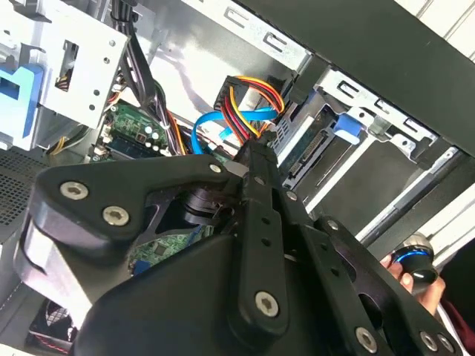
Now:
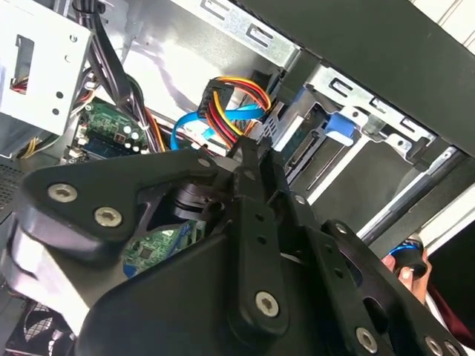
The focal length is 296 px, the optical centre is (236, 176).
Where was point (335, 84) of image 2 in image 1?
[342, 86]
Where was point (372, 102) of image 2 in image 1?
[376, 103]
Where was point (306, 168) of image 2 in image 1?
[315, 165]
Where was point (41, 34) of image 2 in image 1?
[85, 39]
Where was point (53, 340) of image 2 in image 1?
[71, 327]
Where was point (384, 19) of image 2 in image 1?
[387, 28]
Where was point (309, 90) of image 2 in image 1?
[320, 93]
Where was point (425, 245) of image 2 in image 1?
[436, 253]
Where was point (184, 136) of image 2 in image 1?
[201, 137]
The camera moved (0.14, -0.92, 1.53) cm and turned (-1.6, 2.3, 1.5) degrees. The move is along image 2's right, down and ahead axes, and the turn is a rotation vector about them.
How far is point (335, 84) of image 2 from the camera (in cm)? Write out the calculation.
Match in image 1: (342, 86)
Lens distortion: small
Without the rotation = (342, 86) rotated by (1.6, -2.3, -1.5) degrees = (327, 76)
Parallax in x = 327 - 335 = -8 px, too small to triangulate
Depth ≈ 14.1 cm
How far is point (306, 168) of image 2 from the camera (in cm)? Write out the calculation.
Match in image 1: (315, 165)
Lens distortion: small
Without the rotation = (315, 165) rotated by (1.6, -2.3, -1.5) degrees = (302, 155)
Parallax in y = 155 - 168 = -13 px
Pixels from centre = 155 - 176 = -21 px
Depth = (focal length * move down - pixels from centre * move ahead) / parallax = (296 * (-0.92) - (-21) * 1.53) / (-13) = (-272.32 - (-32.13)) / (-13) = -240.19 / (-13) = 18.5 cm
